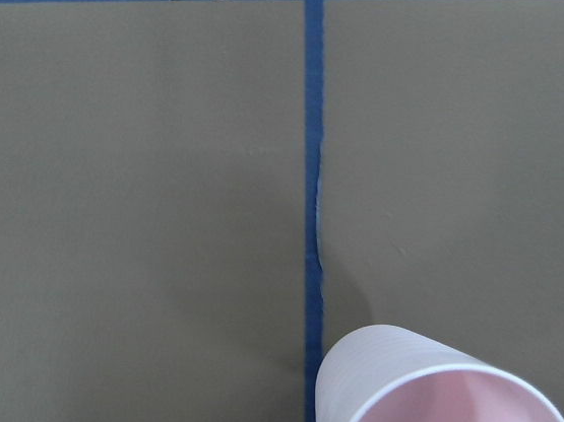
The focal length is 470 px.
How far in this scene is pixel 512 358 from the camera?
0.250m

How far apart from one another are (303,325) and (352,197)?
0.073 meters

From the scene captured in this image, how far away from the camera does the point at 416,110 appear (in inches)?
9.54

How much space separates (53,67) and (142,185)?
75 millimetres

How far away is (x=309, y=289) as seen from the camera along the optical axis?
0.250 metres

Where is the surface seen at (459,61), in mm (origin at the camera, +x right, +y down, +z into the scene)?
(91, -77, 240)

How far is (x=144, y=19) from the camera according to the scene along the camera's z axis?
24.2 cm

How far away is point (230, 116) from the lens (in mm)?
244

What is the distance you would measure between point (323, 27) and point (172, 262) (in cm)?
14.4

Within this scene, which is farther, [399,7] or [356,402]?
[399,7]

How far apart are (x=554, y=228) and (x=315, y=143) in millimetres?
133

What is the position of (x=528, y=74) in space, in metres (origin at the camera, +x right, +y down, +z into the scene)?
(0.127, -0.070, 0.240)

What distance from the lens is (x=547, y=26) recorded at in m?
0.238

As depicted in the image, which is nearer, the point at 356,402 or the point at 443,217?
the point at 356,402

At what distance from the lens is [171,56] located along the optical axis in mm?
243

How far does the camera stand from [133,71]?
244 millimetres

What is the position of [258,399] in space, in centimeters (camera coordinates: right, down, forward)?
(-1.3, 10.1, 25.5)

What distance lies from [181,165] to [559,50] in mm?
204

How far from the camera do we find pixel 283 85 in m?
0.243

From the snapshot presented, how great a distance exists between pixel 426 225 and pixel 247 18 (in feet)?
0.463
